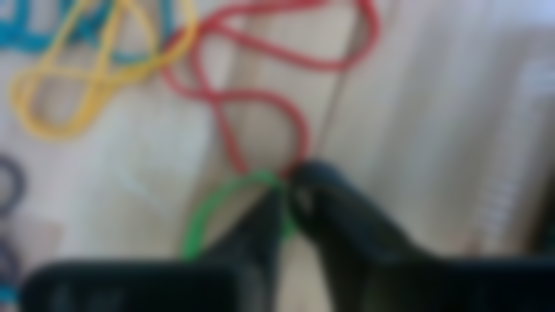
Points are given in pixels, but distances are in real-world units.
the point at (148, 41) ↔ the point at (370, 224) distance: 4 in.
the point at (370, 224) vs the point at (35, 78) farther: The point at (35, 78).
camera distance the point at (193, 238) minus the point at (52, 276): 3 in.
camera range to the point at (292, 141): 5 in.
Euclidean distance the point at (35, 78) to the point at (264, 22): 4 in.
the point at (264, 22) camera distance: 4 in.
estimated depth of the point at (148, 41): 4 in.
